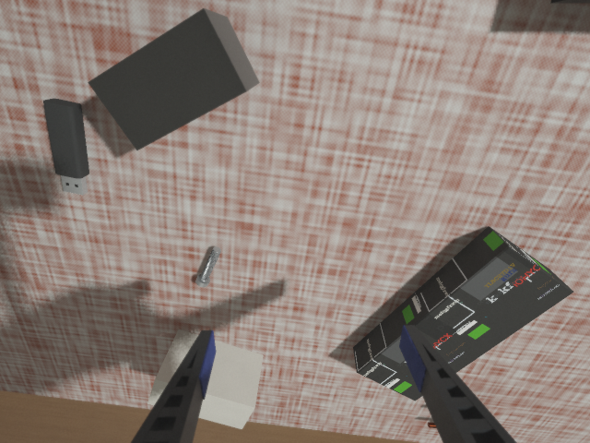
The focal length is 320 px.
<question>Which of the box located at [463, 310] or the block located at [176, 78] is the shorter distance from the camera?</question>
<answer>the block</answer>
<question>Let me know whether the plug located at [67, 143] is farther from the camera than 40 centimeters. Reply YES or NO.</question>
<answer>NO</answer>
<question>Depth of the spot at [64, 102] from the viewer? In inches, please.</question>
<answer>approx. 6.7 inches</answer>
